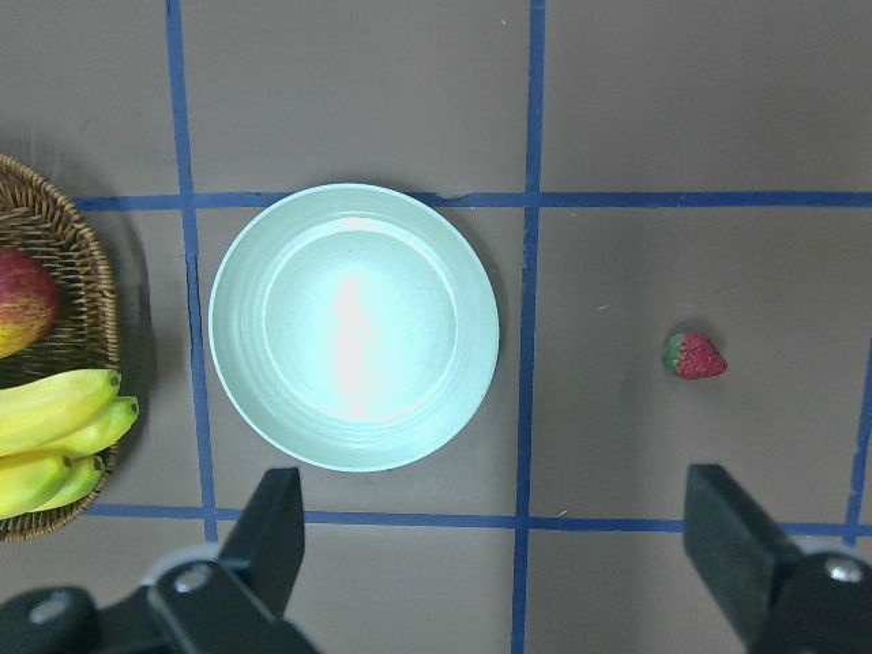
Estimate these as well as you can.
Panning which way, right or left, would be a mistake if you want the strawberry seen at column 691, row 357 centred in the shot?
left

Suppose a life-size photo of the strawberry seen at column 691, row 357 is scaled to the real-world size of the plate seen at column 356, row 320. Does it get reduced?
no

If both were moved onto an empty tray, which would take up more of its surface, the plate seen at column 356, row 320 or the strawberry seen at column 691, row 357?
the plate

